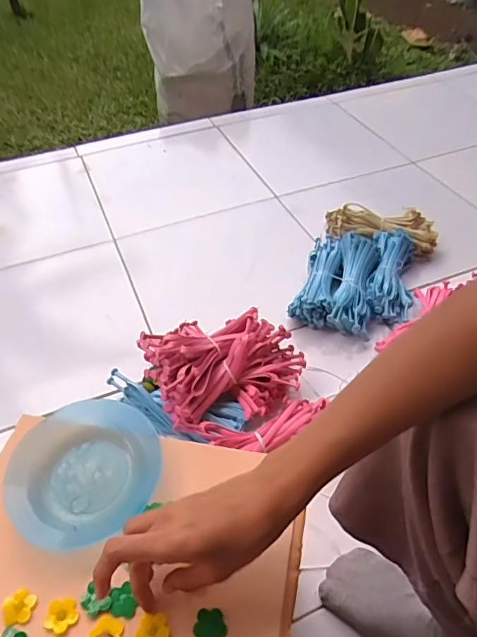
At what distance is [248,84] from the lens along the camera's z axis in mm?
1691

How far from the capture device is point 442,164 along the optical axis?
121.8 centimetres

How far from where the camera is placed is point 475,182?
1310mm

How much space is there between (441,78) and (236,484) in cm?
156.3

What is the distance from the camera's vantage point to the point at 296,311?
2.694 feet

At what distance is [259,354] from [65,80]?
1917 millimetres

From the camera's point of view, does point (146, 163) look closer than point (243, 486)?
No

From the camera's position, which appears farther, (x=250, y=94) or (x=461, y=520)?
(x=250, y=94)

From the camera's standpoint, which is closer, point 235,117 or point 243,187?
point 243,187

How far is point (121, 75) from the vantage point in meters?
2.110

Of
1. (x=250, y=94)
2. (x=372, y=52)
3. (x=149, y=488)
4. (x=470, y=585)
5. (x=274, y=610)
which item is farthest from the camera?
(x=372, y=52)

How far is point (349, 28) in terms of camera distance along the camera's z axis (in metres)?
2.107

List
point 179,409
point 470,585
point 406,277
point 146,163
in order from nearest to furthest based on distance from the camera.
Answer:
point 470,585
point 179,409
point 406,277
point 146,163

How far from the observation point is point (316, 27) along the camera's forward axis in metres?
2.344

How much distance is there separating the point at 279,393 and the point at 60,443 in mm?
363

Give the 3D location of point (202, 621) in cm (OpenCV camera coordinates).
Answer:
(-2.6, 22.0, 34.9)

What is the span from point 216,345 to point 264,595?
40.4 centimetres

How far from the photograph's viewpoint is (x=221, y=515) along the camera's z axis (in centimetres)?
32.1

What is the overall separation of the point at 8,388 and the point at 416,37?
2.549 meters

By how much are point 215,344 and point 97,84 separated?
1822 millimetres

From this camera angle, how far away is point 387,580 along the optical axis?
557 mm

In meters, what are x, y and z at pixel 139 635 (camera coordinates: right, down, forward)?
(-0.072, 0.229, 0.345)

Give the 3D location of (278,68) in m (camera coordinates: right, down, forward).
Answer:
(0.167, -1.050, 2.009)
